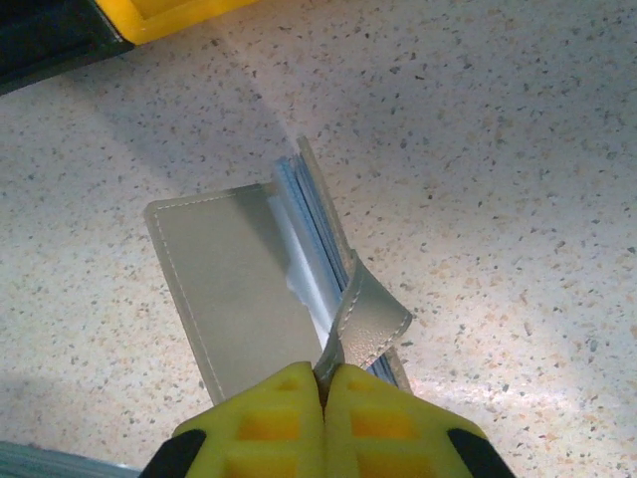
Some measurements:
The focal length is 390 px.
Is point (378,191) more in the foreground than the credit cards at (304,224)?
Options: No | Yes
No

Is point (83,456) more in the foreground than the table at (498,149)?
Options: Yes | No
No

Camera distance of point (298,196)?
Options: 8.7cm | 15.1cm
15.1cm

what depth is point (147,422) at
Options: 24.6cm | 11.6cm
24.6cm

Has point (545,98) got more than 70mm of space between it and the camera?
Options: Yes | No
Yes

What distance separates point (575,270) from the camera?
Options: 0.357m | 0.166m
0.166m

